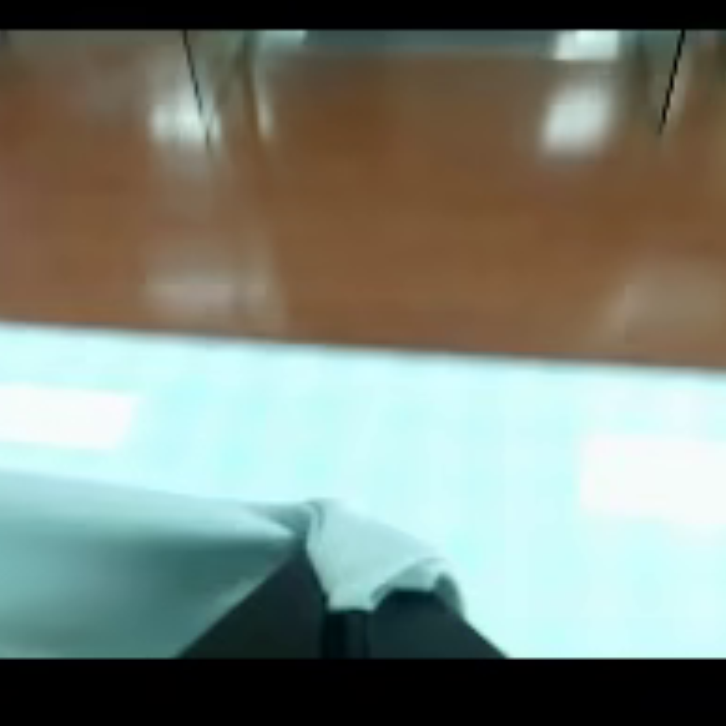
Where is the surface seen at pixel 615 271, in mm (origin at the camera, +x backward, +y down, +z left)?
(-855, -90, -247)

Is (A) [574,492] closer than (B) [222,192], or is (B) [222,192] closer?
(A) [574,492]

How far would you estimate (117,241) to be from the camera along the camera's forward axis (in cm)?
92.5

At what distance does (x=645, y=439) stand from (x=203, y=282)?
45.1cm

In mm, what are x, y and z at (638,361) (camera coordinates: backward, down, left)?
(-777, -1, -245)

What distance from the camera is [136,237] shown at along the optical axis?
92.7 cm

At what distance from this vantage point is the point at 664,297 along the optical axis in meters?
0.827

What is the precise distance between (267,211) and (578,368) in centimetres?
38.2

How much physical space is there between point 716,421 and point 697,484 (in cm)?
7.4

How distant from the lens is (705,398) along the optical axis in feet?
2.466

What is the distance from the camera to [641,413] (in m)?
0.740

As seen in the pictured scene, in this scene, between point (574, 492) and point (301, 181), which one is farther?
point (301, 181)

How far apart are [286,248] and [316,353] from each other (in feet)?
0.497

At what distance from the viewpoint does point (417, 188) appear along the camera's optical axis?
37.63 inches

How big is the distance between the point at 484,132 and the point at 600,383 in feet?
1.275

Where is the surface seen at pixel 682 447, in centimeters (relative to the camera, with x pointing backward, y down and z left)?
(-71.4, 7.0, -26.3)

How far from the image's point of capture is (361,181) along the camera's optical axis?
3.180ft

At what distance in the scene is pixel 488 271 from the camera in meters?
0.865

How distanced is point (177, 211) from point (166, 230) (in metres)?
0.032

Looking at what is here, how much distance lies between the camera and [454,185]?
956 millimetres
